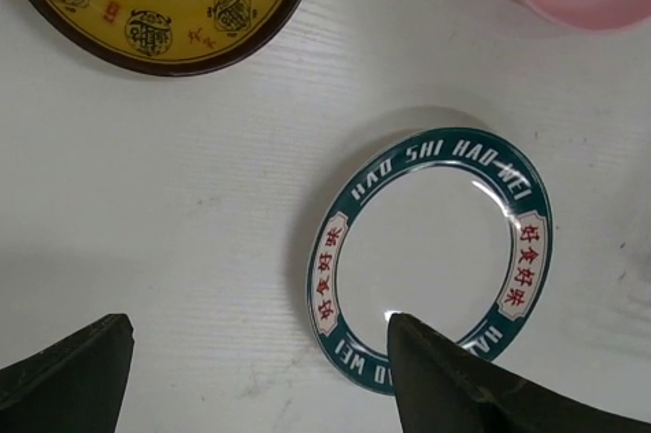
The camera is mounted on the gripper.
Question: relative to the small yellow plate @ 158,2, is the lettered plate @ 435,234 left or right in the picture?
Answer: Right.

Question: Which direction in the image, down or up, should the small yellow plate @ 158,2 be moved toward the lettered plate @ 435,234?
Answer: Down.

